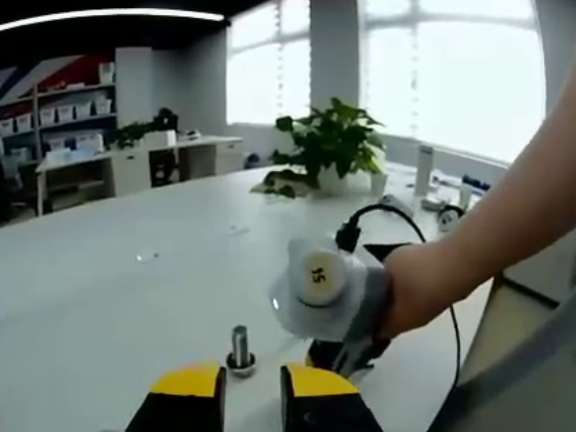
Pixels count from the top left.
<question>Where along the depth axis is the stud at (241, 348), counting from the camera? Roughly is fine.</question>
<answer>~0.3m</answer>
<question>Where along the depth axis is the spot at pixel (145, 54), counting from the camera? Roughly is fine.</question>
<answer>~4.5m</answer>
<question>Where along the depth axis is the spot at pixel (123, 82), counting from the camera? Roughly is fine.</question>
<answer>~4.4m</answer>
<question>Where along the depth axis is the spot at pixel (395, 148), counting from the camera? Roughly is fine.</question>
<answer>~2.6m</answer>
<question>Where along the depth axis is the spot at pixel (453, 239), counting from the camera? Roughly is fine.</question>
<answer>~0.2m</answer>
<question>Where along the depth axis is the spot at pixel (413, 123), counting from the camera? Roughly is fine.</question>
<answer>~2.4m</answer>
